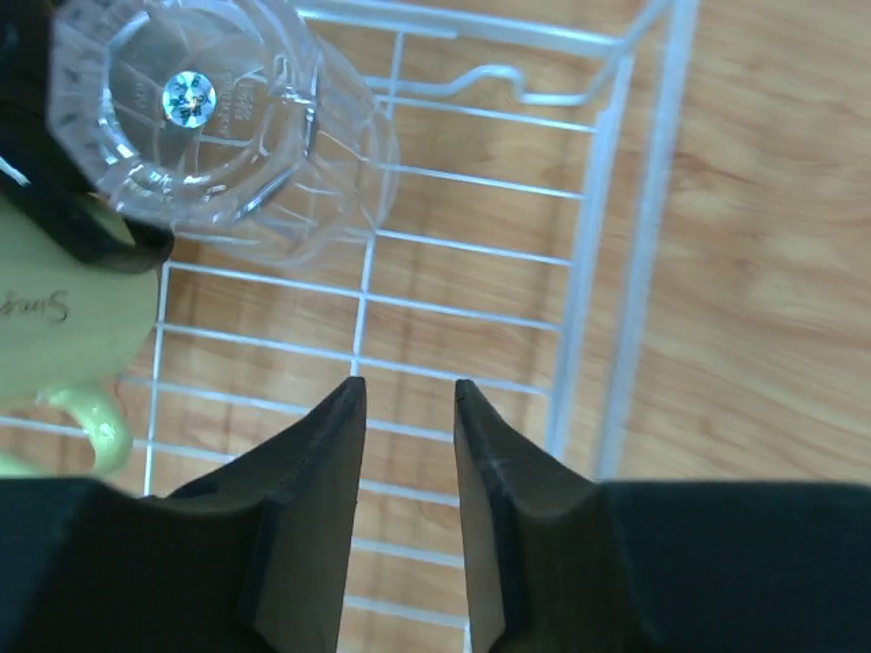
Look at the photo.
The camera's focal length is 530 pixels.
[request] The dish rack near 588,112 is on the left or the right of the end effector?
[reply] Right.
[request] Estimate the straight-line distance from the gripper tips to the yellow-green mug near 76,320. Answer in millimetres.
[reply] 115 millimetres.
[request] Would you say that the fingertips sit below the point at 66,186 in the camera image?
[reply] Yes.
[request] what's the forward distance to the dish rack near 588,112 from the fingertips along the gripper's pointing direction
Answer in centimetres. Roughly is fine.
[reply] 15 centimetres.
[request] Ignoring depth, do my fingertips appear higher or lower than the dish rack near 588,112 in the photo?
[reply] Lower.
